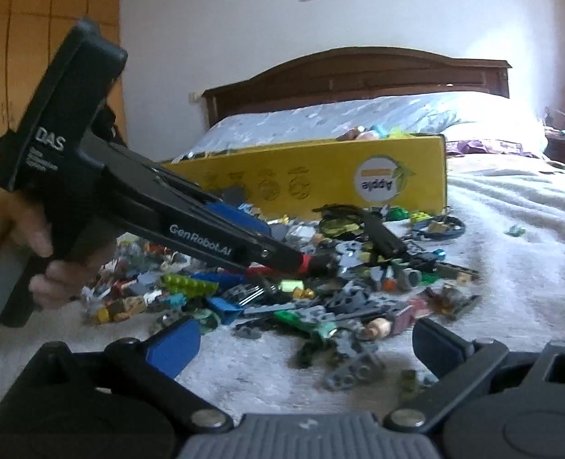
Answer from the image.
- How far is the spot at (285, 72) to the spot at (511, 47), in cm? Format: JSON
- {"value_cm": 156.4}
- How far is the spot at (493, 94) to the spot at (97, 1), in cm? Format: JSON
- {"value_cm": 326.7}
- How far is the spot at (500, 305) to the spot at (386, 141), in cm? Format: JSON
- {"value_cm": 24.1}
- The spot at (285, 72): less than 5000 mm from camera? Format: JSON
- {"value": true}
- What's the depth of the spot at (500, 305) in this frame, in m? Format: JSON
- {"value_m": 0.167}
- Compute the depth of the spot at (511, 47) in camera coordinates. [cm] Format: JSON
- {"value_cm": 161.5}
